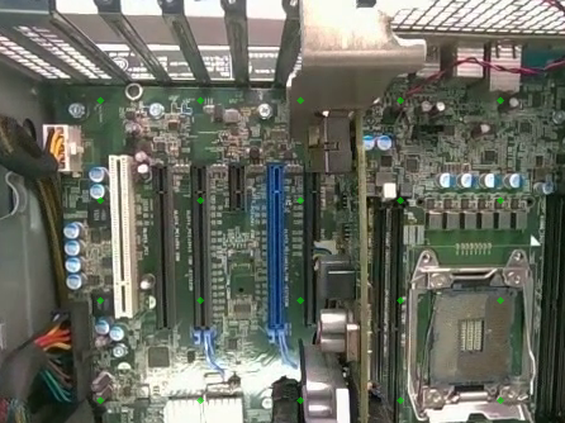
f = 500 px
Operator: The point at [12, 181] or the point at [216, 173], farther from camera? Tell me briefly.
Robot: The point at [216, 173] is further.
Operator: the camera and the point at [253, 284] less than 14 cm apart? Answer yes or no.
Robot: no
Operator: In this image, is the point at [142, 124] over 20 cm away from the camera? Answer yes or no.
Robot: yes
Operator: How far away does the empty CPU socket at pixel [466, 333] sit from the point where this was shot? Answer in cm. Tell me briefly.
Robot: Approximately 28.6 cm.
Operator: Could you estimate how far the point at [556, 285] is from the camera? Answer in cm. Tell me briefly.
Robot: Its depth is about 28.8 cm.
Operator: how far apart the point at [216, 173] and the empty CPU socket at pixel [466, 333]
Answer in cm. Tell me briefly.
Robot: Close to 17.3 cm.
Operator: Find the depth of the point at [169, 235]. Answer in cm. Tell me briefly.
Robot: Roughly 27.5 cm.
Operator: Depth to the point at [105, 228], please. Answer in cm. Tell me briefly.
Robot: About 27.3 cm.
